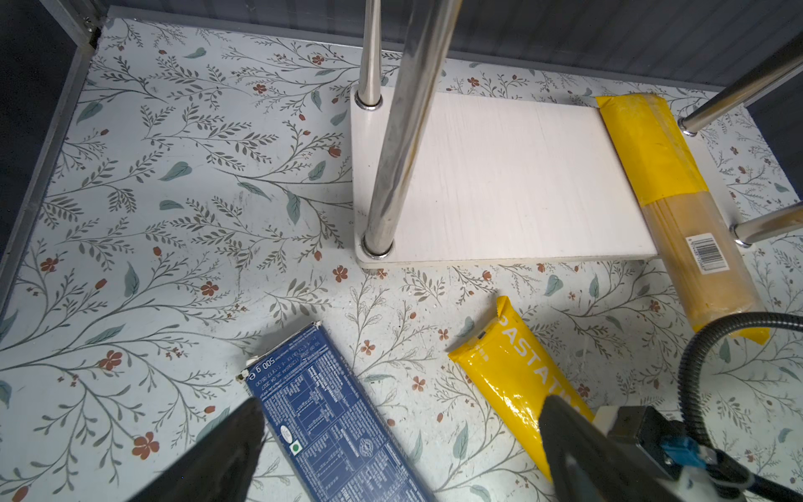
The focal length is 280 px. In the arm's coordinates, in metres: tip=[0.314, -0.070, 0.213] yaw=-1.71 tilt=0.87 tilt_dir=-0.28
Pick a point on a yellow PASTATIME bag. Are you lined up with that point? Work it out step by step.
Yellow PASTATIME bag: pixel (503, 358)
Spot straight below the gripper: (366, 390)
Error right in the image ≈ 0.136 m
Error up in the image ≈ 0.026 m
Image right, in the arm's axes = (cos(yaw), sin(yaw)) = (cos(-1.71), sin(-1.71)) = (-0.139, -0.990)
Image up, in the arm's axes = (-sin(yaw), cos(yaw)) = (0.990, -0.139)
Move = error right · image right + error up · image up = 0.136 · (-0.139, -0.990) + 0.026 · (0.990, -0.139) = (0.007, -0.138) m
Goal = tip + move = (0.314, -0.070) + (0.007, -0.138) = (0.321, -0.208) m
Distance to move = √(0.007² + (-0.138)²) = 0.138 m
Lined up (within 0.02 m)? 0.138 ≥ 0.02, so no
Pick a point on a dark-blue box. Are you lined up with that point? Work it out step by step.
Dark-blue box: pixel (338, 445)
Spot straight below the gripper: (366, 390)
Error right in the image ≈ -0.022 m
Error up in the image ≈ -0.038 m
Image right, in the arm's axes = (cos(yaw), sin(yaw)) = (cos(-1.71), sin(-1.71)) = (-0.139, -0.990)
Image up, in the arm's axes = (-sin(yaw), cos(yaw)) = (0.990, -0.139)
Move = error right · image right + error up · image up = -0.022 · (-0.139, -0.990) + (-0.038) · (0.990, -0.139) = (-0.035, 0.027) m
Goal = tip + move = (0.314, -0.070) + (-0.035, 0.027) = (0.279, -0.043) m
Distance to move = √((-0.035)² + 0.027²) = 0.044 m
Lined up (within 0.02 m)? 0.044 ≥ 0.02, so no
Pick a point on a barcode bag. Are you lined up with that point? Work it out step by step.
Barcode bag: pixel (695, 244)
Spot straight below the gripper: (366, 390)
Error right in the image ≈ 0.335 m
Error up in the image ≈ 0.129 m
Image right, in the arm's axes = (cos(yaw), sin(yaw)) = (cos(-1.71), sin(-1.71)) = (-0.139, -0.990)
Image up, in the arm's axes = (-sin(yaw), cos(yaw)) = (0.990, -0.139)
Move = error right · image right + error up · image up = 0.335 · (-0.139, -0.990) + 0.129 · (0.990, -0.139) = (0.081, -0.350) m
Goal = tip + move = (0.314, -0.070) + (0.081, -0.350) = (0.395, -0.420) m
Distance to move = √(0.081² + (-0.350)²) = 0.359 m
Lined up (within 0.02 m)? 0.359 ≥ 0.02, so no
